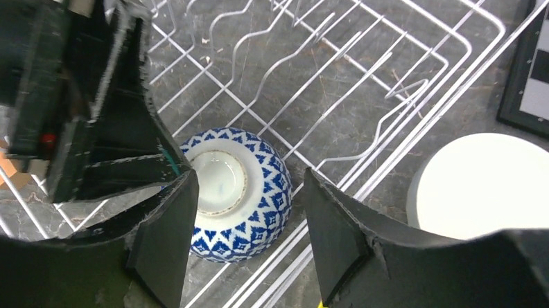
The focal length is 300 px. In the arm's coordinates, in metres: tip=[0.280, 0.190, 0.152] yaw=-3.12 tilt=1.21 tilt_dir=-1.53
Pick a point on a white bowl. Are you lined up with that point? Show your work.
White bowl: at (481, 183)
Spot straight below the gripper: (258, 196)
Offset right in the image ≈ 0.167 m
Offset up in the image ≈ 0.008 m
Image right, in the arm's axes = (cos(yaw), sin(yaw)) = (cos(-3.12), sin(-3.12)) = (-1.000, -0.022)
Image up, in the arm's axes = (-sin(yaw), cos(yaw)) = (0.022, -1.000)
Move = offset right * image right + offset up * image up = 0.167 * (-1.000, -0.022) + 0.008 * (0.022, -1.000) = (-0.167, -0.012) m
Goal = tip + move = (0.280, 0.190) + (-0.167, -0.012) = (0.113, 0.178) m
Length of the move = sqrt((-0.167)^2 + (-0.012)^2) = 0.167 m
Lined up (within 0.02 m)? 0.167 >= 0.02, so no
